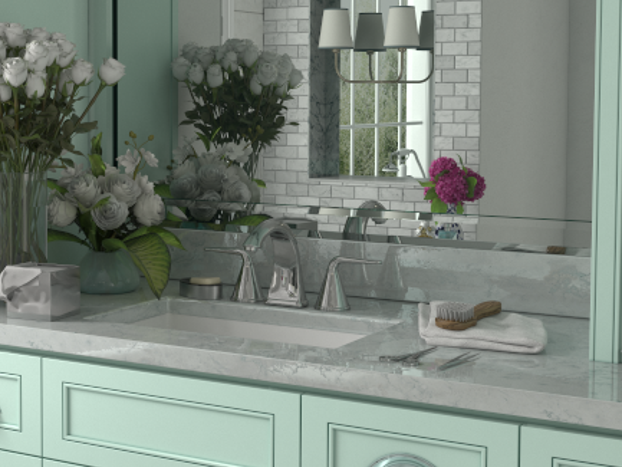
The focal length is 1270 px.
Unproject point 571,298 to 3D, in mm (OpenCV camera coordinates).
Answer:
(558, 138, 2829)

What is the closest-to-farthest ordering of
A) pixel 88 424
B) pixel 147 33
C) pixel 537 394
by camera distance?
pixel 537 394
pixel 88 424
pixel 147 33

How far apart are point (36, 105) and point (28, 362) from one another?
1.87 feet

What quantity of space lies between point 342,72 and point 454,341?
83 centimetres

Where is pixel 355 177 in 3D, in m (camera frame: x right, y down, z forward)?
(0.10, -0.13, 3.04)

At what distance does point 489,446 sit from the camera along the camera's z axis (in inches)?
86.3

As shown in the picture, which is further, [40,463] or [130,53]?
[130,53]

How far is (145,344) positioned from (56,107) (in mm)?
658

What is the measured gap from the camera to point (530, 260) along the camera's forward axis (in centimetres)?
286

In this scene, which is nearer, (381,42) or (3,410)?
(3,410)

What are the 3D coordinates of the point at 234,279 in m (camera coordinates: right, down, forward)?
(-0.19, 0.12, 3.20)

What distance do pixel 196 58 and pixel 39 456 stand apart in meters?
1.10

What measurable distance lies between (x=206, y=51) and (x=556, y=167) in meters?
0.93

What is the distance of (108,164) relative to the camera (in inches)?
120

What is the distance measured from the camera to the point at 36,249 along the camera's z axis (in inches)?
112

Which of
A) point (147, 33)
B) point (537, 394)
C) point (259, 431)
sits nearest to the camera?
point (537, 394)

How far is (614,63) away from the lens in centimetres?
232

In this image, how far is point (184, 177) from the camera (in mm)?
3258

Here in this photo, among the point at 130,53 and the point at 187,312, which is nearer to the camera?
the point at 187,312

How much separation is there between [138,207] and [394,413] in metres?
1.02

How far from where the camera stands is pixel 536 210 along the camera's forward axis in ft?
9.37

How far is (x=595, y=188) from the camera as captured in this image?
2.36m

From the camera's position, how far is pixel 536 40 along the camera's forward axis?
2820 millimetres
